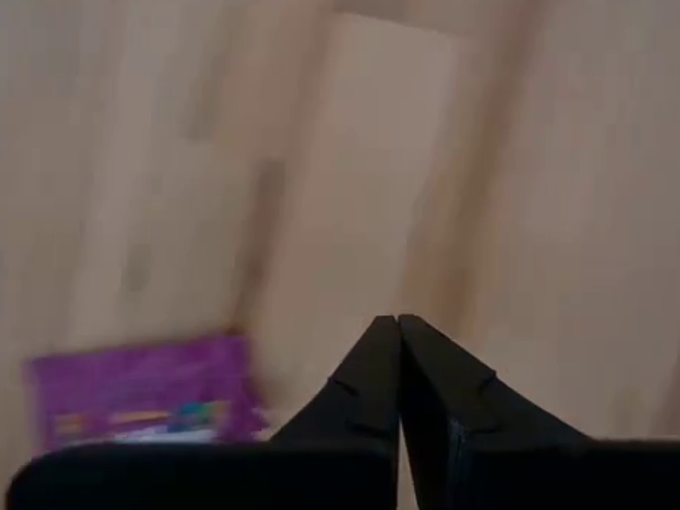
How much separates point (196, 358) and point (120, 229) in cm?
5.2

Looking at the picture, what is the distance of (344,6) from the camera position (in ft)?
0.505

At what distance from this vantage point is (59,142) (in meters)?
0.169

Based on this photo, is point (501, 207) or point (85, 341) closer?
point (501, 207)

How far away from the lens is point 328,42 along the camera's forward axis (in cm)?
15.6

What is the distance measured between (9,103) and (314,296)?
5.00 inches

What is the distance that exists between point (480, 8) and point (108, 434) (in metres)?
0.190

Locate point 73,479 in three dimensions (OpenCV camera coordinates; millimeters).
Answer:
(-20, 17, 36)

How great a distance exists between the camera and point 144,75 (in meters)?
0.163

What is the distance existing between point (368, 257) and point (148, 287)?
0.078m

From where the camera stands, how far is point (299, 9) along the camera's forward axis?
156mm

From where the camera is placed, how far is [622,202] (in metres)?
0.151

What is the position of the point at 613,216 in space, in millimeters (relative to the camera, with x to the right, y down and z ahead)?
(87, -12, 151)

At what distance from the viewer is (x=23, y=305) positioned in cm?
17.7

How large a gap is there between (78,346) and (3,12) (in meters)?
0.119

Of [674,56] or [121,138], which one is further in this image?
[121,138]

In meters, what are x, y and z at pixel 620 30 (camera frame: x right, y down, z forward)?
(0.086, -0.069, 0.146)

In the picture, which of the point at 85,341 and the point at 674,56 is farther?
the point at 85,341

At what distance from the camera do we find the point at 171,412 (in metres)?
0.167

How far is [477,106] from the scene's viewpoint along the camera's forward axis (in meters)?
0.153

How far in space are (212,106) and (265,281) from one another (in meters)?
0.061
